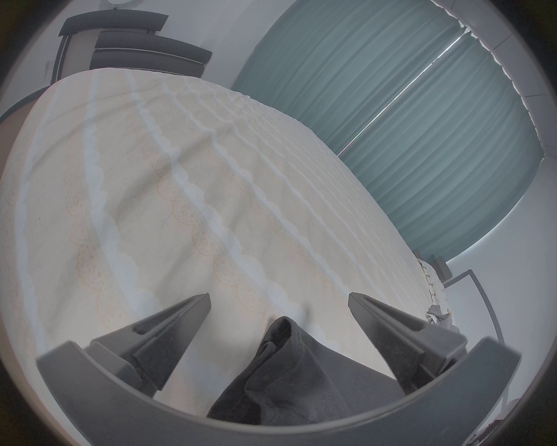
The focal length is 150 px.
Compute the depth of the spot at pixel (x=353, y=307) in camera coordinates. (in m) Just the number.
0.083
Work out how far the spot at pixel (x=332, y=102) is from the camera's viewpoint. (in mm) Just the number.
1172
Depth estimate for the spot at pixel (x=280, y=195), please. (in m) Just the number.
0.210
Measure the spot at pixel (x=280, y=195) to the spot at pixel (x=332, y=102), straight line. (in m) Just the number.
1.579
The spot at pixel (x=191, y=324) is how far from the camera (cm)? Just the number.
6.5
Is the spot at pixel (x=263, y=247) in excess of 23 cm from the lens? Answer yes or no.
no
